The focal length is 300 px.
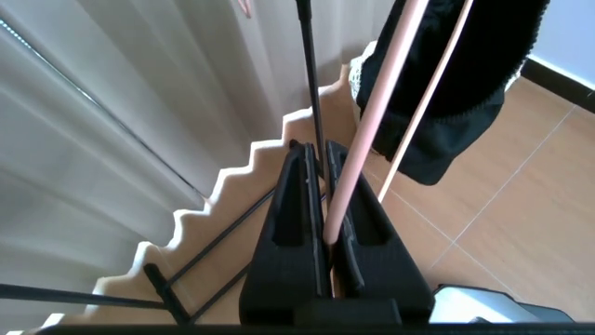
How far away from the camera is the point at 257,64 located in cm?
101.6

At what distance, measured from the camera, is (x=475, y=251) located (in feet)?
3.503

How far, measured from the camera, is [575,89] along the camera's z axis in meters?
1.252

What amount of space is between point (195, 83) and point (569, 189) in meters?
1.363

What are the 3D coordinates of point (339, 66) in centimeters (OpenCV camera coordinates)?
(19.9, -45.9, 138.0)

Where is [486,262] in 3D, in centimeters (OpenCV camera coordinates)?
(66.1, 33.0, 104.7)

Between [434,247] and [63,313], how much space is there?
138.1 centimetres

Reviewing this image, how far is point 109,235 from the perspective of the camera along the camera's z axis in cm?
101.8

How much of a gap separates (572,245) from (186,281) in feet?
4.519

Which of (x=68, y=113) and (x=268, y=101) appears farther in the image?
(x=268, y=101)

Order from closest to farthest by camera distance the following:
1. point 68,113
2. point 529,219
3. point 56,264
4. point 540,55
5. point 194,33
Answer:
point 68,113, point 194,33, point 56,264, point 529,219, point 540,55

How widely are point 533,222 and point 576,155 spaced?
0.356m

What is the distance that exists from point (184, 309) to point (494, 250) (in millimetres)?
1128

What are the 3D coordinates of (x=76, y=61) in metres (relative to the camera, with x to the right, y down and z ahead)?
(-0.437, -0.211, 0.600)

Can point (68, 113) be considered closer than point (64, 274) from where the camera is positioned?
Yes

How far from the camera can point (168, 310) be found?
1078mm

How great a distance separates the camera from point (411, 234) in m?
1.126

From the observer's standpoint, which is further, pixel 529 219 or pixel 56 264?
pixel 529 219

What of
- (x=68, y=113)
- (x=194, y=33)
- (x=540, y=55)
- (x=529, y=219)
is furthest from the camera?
(x=540, y=55)

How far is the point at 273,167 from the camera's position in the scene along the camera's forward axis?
133.0 cm

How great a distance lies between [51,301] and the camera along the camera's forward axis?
24.38 inches

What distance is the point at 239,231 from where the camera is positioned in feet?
3.996

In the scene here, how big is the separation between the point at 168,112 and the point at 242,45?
29.2cm
